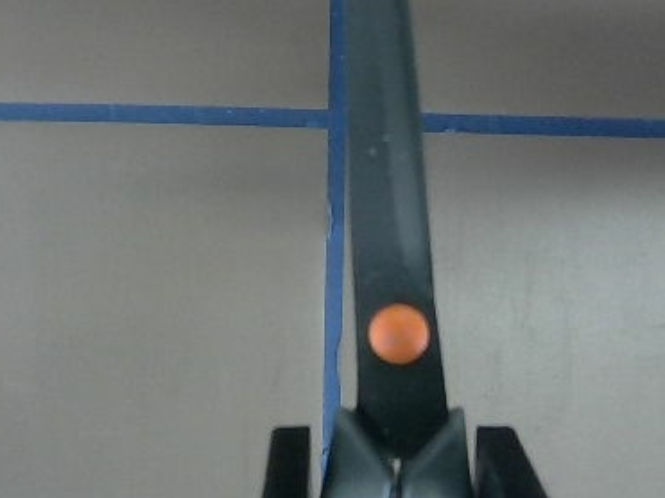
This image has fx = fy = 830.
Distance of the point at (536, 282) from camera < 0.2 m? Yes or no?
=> no
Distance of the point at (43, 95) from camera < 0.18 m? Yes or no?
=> no
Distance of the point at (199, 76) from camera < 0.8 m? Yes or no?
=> yes
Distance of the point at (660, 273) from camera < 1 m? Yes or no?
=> yes
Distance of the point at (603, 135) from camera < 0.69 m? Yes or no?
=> yes
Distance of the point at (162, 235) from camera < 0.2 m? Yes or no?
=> no
